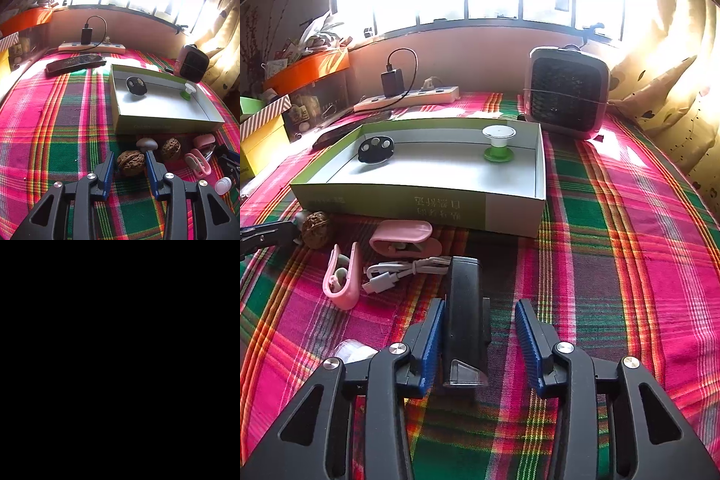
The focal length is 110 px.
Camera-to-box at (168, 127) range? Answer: approx. 149 mm
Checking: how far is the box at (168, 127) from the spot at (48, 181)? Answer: approx. 167 mm
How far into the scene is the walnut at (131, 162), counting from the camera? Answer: approx. 106 mm
